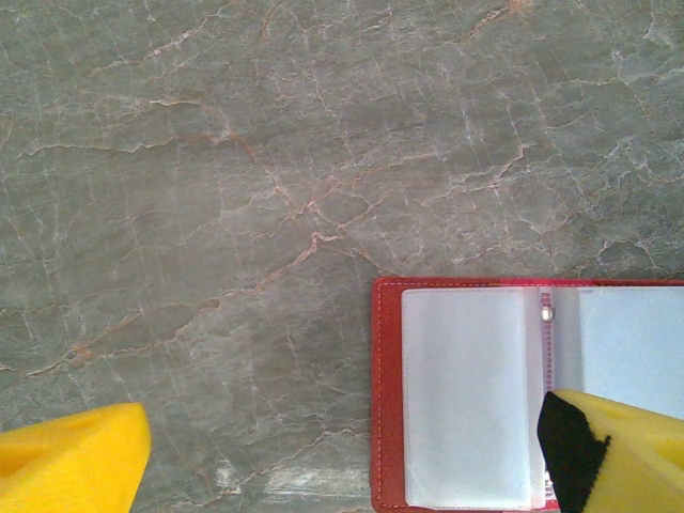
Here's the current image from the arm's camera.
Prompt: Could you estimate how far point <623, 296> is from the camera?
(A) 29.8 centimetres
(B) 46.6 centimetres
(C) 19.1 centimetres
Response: (C)

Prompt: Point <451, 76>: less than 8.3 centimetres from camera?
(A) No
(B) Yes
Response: (A)

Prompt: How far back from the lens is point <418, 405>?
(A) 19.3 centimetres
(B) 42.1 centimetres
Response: (A)

